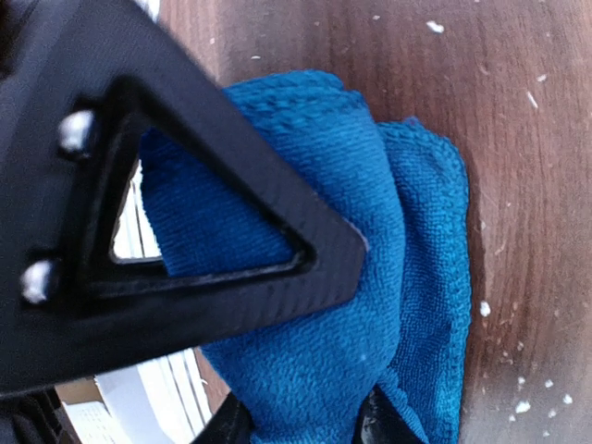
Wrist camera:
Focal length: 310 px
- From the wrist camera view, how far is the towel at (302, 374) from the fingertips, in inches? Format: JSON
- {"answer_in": 1.2}
